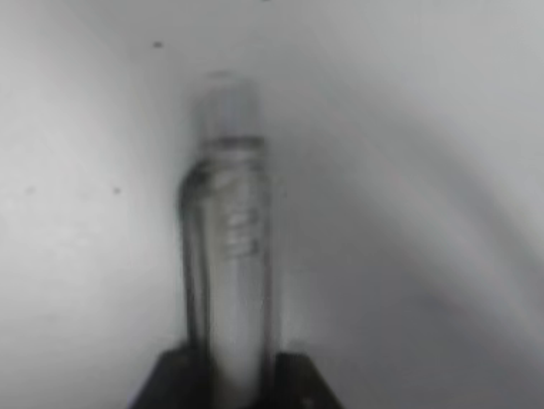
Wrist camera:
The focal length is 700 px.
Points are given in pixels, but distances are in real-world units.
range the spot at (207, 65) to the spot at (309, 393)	5.9 centimetres.
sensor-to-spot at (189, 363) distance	11.2 centimetres.
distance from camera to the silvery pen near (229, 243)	12.1 centimetres.
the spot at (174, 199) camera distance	12.5 centimetres.
